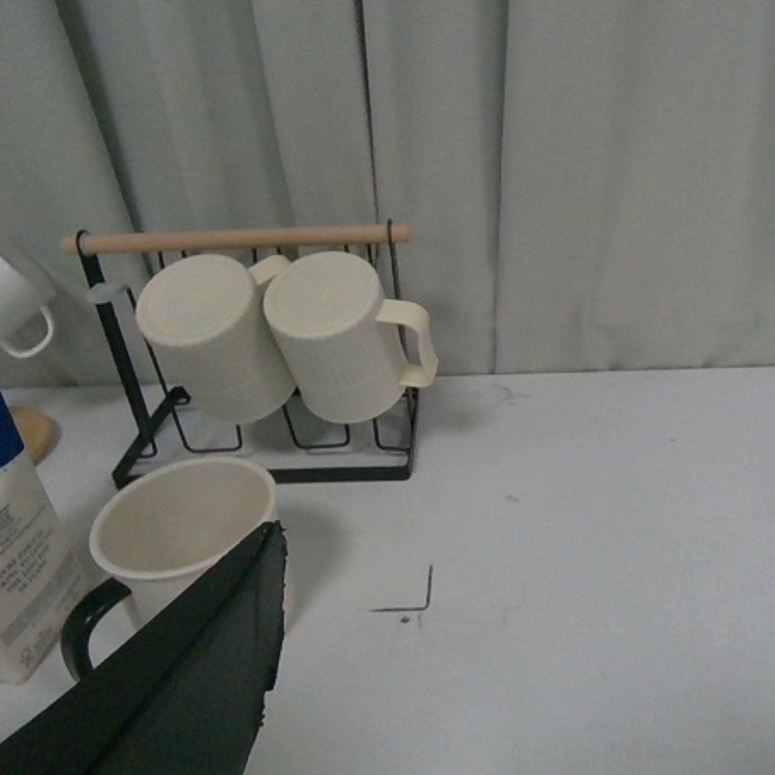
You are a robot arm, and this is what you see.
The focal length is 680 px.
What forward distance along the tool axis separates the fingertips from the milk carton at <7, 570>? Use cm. 17.7 cm
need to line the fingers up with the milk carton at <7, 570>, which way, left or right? left
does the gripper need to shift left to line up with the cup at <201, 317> yes
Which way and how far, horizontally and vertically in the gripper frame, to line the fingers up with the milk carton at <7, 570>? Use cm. 25.7 cm to the left, 19.7 cm down
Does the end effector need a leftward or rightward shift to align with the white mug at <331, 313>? left
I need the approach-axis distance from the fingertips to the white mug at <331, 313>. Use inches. 12.0 in
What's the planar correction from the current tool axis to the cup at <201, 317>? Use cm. 18.1 cm to the left, 11.0 cm down
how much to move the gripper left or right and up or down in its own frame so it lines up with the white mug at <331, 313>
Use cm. 10.2 cm to the left, 10.8 cm down
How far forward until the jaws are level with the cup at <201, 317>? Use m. 0.301 m
